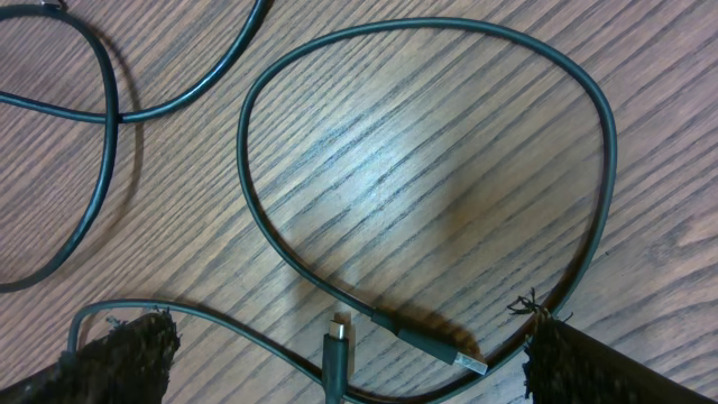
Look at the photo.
What's the camera's distance to point x=97, y=267?
1: 4 cm 2: 9 cm 3: 19 cm
3: 19 cm
What distance separates point x=65, y=75 from the camera?
1: 19 cm 2: 33 cm 3: 10 cm
1: 19 cm
Is it more than 43 cm from the camera to point x=101, y=286?
1: Yes 2: No
2: No
Give me the range from the camera to point x=173, y=119.
1: 43 cm 2: 18 cm 3: 28 cm 4: 11 cm
2: 18 cm
What's the distance from my viewpoint to point x=145, y=191?
1: 38 cm 2: 18 cm
2: 18 cm
